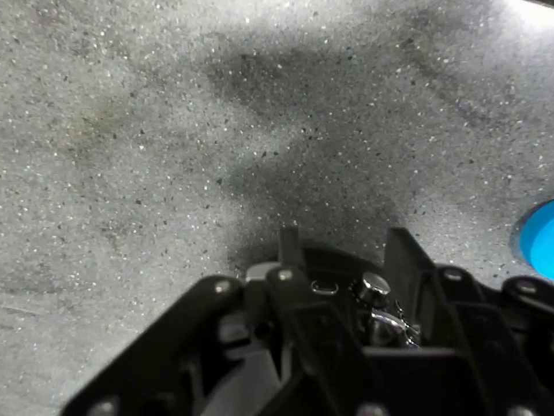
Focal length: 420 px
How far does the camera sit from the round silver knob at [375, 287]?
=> 31.6 centimeters
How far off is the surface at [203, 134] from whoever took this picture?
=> 33.5 centimeters
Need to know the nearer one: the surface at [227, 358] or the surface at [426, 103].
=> The surface at [227, 358]
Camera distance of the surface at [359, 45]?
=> 30.7 centimeters
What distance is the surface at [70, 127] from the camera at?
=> 33.2 centimeters
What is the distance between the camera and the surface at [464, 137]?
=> 33.7 centimeters
